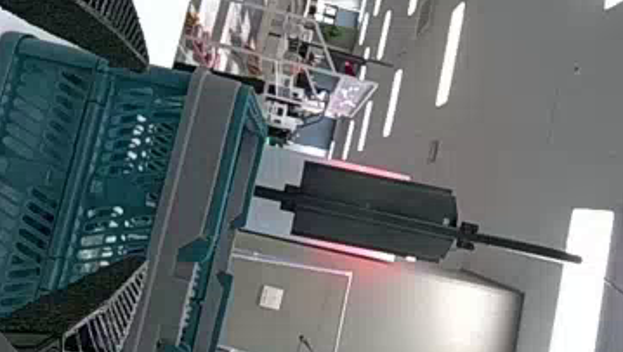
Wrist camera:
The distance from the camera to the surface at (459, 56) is 4.381 m.
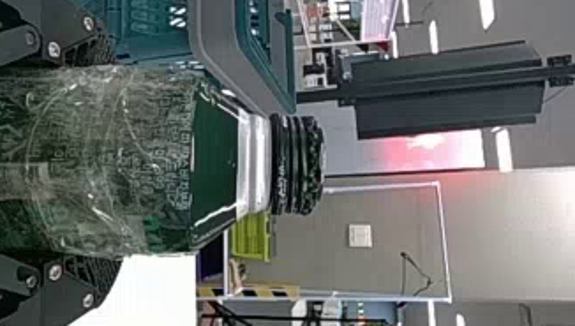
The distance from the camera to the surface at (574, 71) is 1.442 m.
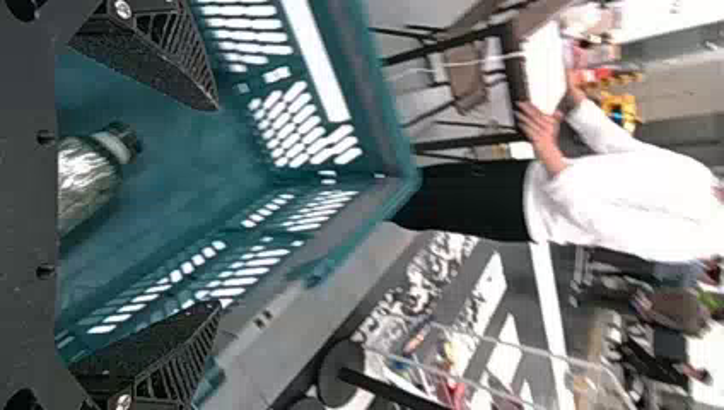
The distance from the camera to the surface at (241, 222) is 0.458 m.
